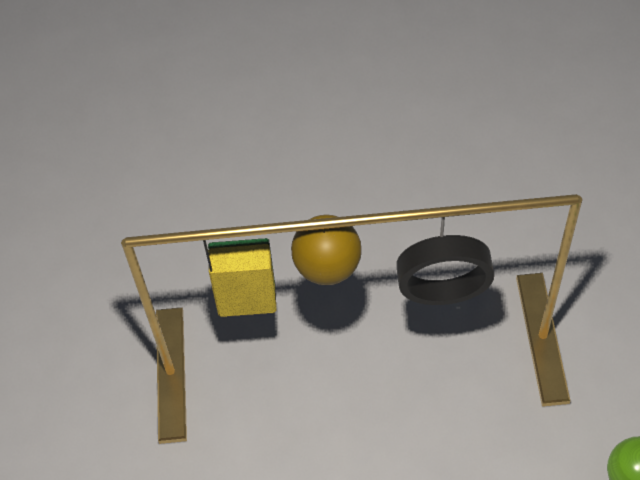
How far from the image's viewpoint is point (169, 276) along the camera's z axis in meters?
1.388

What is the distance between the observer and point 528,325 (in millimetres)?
1321

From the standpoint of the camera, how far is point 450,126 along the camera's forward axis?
1486mm

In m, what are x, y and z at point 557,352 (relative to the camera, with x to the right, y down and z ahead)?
(0.260, 0.123, 1.302)

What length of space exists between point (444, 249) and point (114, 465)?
1.430 ft

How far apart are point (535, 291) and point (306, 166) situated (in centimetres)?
32.2

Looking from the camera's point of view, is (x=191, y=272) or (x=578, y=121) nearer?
(x=191, y=272)

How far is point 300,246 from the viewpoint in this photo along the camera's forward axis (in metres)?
1.103

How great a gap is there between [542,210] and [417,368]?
257mm

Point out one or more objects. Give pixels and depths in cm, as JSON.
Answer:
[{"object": "sponge", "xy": [242, 277], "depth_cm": 114.8}]

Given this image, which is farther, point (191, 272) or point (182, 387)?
point (191, 272)

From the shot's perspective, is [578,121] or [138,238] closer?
[138,238]

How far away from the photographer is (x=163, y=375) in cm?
130.7

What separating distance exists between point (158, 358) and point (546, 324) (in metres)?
0.426

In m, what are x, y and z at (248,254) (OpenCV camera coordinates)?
(-0.069, 0.014, 1.144)

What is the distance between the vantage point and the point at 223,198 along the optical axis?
1.443 m

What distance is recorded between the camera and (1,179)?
1.472 meters

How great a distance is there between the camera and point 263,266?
1.136 meters
